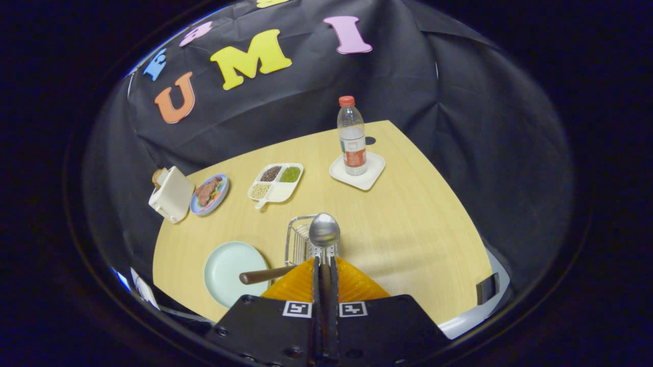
Question: Quick one: depth of the metal spoon at pixel (x=324, y=229) in centimeters?
Answer: 16.1 cm

Question: distance from camera to the wooden table at pixel (x=418, y=224) in centimeters?
Answer: 29.4 cm

Question: Which of the surface at (x=272, y=202) and the pale green plate at pixel (x=227, y=265) is the camera farther from?
Answer: The surface at (x=272, y=202)

Question: Check which of the white square coaster at pixel (x=370, y=176) and the surface at (x=194, y=159) is farther from the camera.
Answer: The surface at (x=194, y=159)

Question: In this image, which is closer: the surface at (x=360, y=215) or the surface at (x=258, y=112)?
Answer: The surface at (x=360, y=215)

Question: Distance of the surface at (x=342, y=178) from camera < 18 cm? (yes/no)
Answer: No

